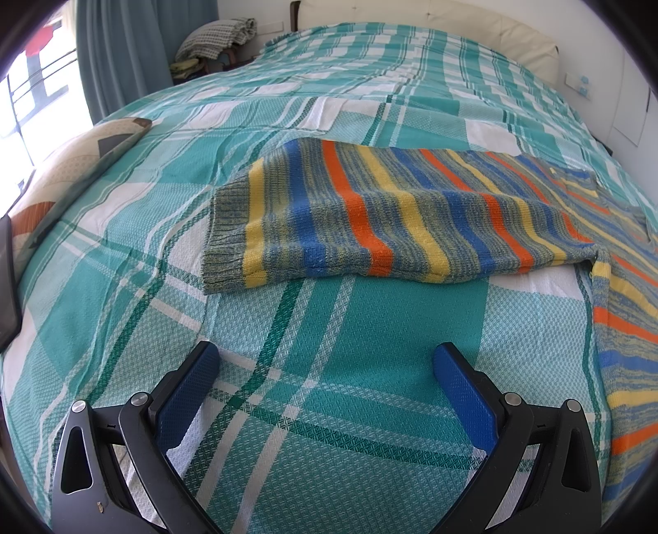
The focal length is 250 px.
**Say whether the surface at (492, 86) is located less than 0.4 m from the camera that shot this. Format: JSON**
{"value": false}

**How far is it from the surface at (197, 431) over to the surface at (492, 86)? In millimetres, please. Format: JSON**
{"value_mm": 1120}

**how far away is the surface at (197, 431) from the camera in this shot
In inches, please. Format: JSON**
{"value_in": 2.9}

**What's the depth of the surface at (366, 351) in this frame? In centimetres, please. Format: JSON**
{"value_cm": 9.2}

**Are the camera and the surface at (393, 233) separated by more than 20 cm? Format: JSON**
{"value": false}

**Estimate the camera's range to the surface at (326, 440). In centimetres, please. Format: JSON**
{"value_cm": 7.2}

